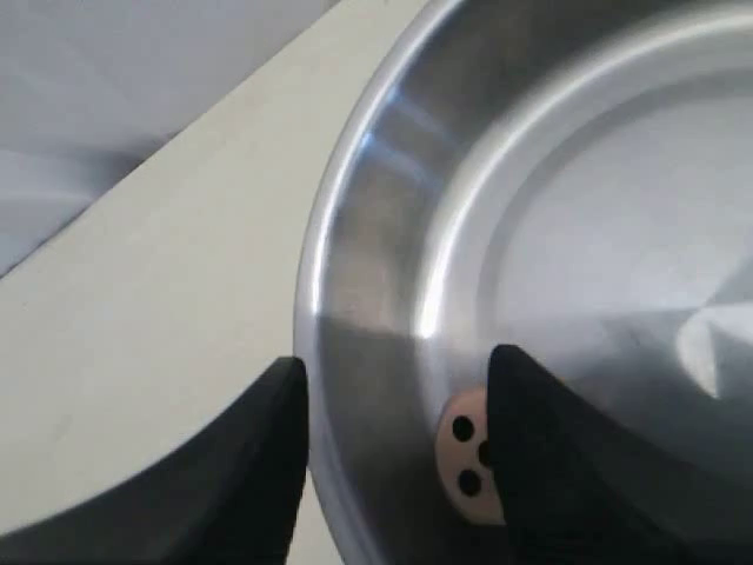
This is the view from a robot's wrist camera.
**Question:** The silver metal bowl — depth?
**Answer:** 16.9 centimetres

